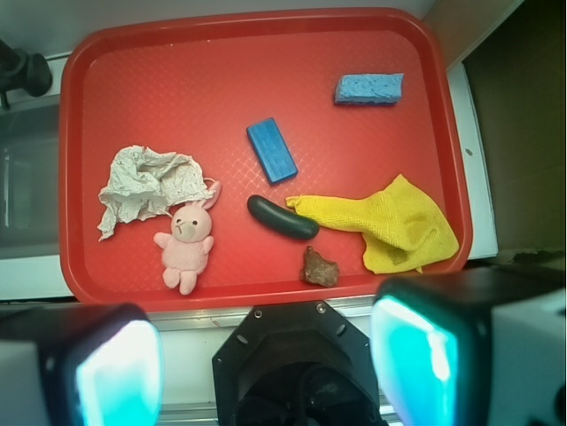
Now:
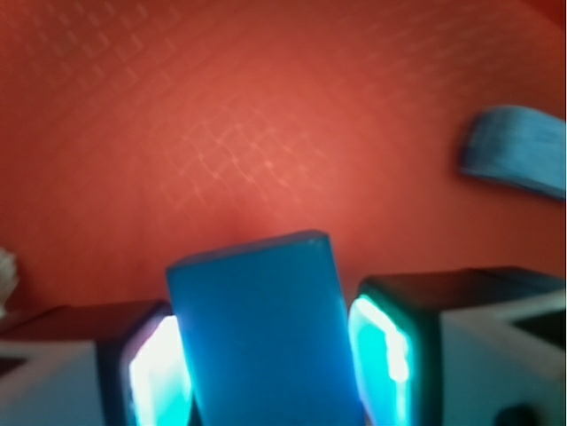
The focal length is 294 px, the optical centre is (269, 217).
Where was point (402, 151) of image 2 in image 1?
[314, 101]
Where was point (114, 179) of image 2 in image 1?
[219, 127]
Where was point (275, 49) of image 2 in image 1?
[263, 78]
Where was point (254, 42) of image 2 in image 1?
[256, 77]
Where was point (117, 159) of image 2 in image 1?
[219, 121]
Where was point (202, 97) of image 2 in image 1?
[243, 97]
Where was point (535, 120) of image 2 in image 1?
[351, 76]
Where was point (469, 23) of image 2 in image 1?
[331, 52]
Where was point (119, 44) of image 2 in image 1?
[213, 86]
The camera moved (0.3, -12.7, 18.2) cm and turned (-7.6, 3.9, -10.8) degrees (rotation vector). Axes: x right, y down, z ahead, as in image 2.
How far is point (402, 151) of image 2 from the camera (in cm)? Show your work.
Match in image 1: (314, 101)
Lens distortion: small
Corrected for the turn = (314, 101) rotated by (7.6, -3.9, 10.8) degrees = (322, 64)
Parallax in y = 64 - 151 = -87 px
Pixels from centre = 64 - 217 = -153 px
Depth = (focal length * move down - pixels from centre * move ahead) / parallax = (294 * (-12.7) - (-153) * 18.2) / (-87) = (-3733.8 - (-2784.6)) / (-87) = -949.2 / (-87) = 10.9 cm
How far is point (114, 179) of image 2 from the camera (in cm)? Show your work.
Match in image 1: (219, 127)
Lens distortion: small
Corrected for the turn = (219, 127) rotated by (7.6, -3.9, 10.8) degrees = (218, 71)
Parallax in y = 71 - 179 = -108 px
Pixels from centre = 71 - 217 = -146 px
Depth = (focal length * move down - pixels from centre * move ahead) / parallax = (294 * (-12.7) - (-146) * 18.2) / (-108) = (-3733.8 - (-2657.2)) / (-108) = -1076.6 / (-108) = 10.0 cm
